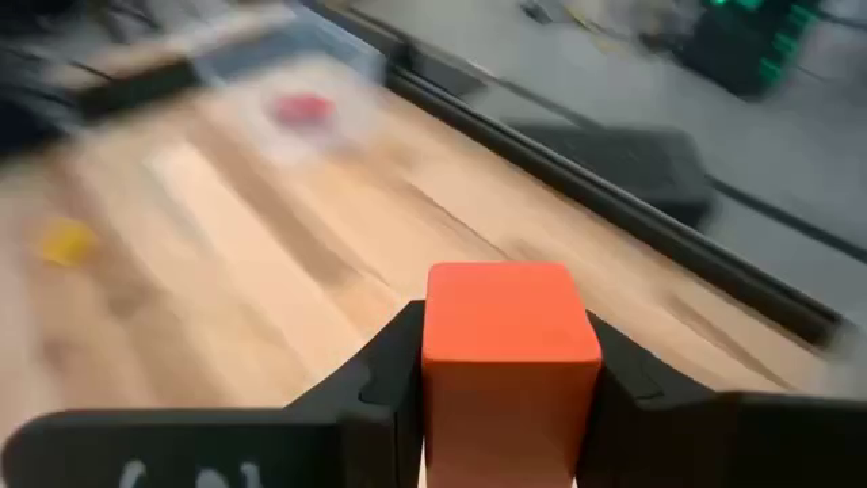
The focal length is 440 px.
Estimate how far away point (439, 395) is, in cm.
7.4
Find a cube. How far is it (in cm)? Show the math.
Position in the image: (511, 355)
Opposite edges: (423, 374), (598, 374)
Span in the image = 598 - 423 = 175 px
Real span: about 2.9 cm
Depth = focal length * real span / span in the image = 440 * 2.9 / 175 = 7.3 cm
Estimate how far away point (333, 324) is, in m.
0.316
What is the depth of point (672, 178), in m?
0.850
